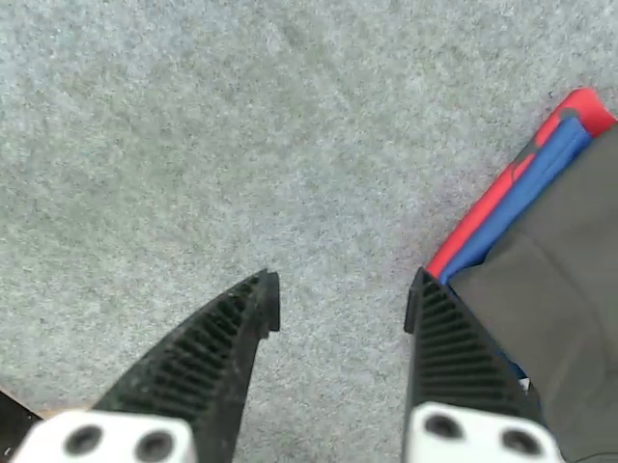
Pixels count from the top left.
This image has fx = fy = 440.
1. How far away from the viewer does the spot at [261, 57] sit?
around 22.3 cm
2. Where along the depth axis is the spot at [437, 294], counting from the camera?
around 12.0 cm
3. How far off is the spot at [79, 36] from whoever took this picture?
around 21.5 cm
